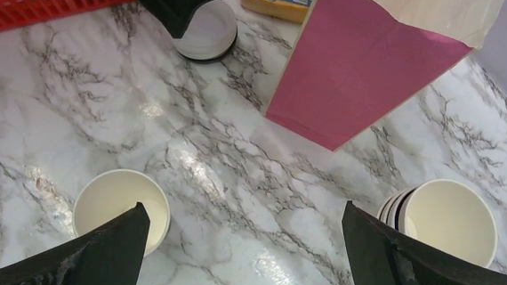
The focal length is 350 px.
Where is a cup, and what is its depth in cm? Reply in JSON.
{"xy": [443, 215], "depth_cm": 32.2}
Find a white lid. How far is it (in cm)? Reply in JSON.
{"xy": [209, 35], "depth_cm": 46.7}
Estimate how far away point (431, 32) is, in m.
0.220
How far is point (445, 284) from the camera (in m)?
0.070
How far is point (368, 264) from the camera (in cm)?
11.7
